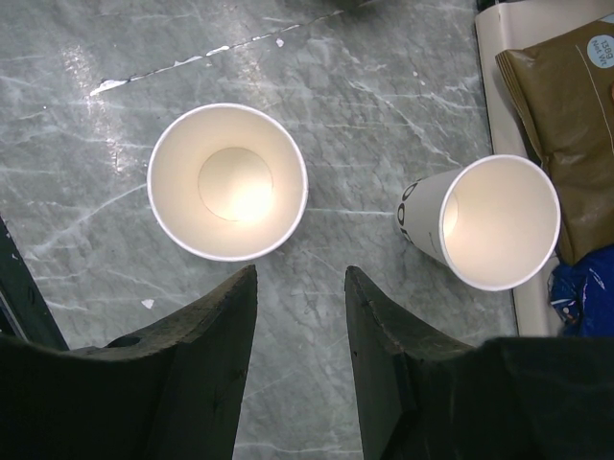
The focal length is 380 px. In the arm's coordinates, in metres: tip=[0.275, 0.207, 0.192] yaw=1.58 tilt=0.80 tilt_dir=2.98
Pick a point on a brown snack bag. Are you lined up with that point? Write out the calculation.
Brown snack bag: at (559, 79)
Where the gripper would land if it went straight down: (285, 249)
Offset right in the picture ~ 0.221 m
Offset up in the picture ~ 0.122 m
Picture right, in the arm's axes = (cos(yaw), sin(yaw)) = (cos(1.58), sin(1.58)) = (-0.009, 1.000)
Picture up, in the arm's axes = (-sin(yaw), cos(yaw)) = (-1.000, -0.009)
Move = offset right * picture right + offset up * picture up = 0.221 * (-0.009, 1.000) + 0.122 * (-1.000, -0.009) = (-0.124, 0.220) m
Target = tip + move = (0.275, 0.207) + (-0.124, 0.220) = (0.151, 0.427) m
Distance to move = sqrt((-0.124)**2 + 0.220**2) = 0.253 m
Lined up (within 0.02 m)? 0.253 >= 0.02, so no
